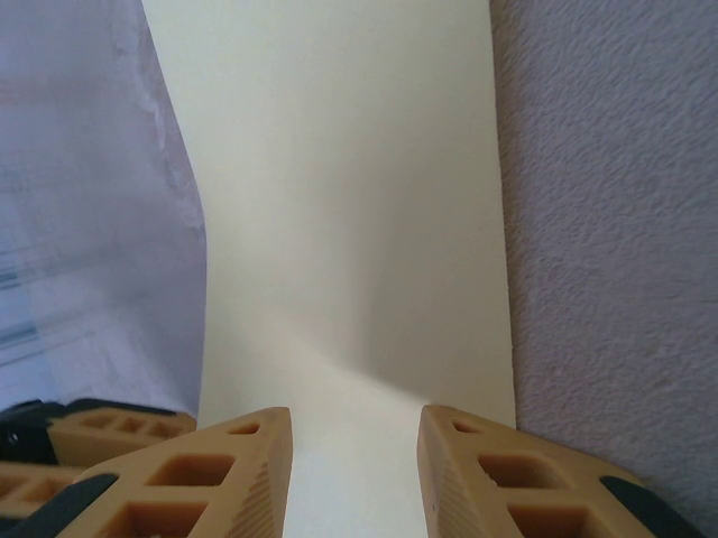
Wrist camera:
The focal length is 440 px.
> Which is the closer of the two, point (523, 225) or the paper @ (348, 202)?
point (523, 225)
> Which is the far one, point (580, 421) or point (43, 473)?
point (43, 473)
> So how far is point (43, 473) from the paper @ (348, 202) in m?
0.110
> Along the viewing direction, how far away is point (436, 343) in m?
0.084
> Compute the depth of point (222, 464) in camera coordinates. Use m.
0.072
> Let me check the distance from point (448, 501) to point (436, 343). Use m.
0.027
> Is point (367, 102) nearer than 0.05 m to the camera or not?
No.
